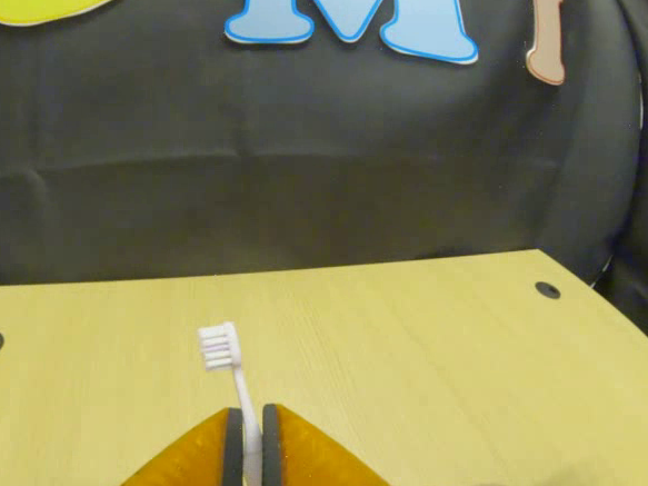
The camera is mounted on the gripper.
Which one's further back, point <148, 279> or point <448, 182>?

Point <448, 182>

What's the spatial distance between point <148, 279> and point <290, 192>? No need to be exact.

Approximately 25 cm

the camera and point <386, 144> less than 35 cm apart?

Nope

Ranking point <269, 448> and point <290, 192> by distance from the camera, which comes out farther?

Point <290, 192>

From the camera, how far is point <241, 98>? No need to be exact.

Approximately 44 cm

what is distance between point <386, 144> and point <269, 448>
No need to be exact.

Approximately 50 cm

Give me the depth of point <475, 328>. No need to be exact.

Approximately 44 cm

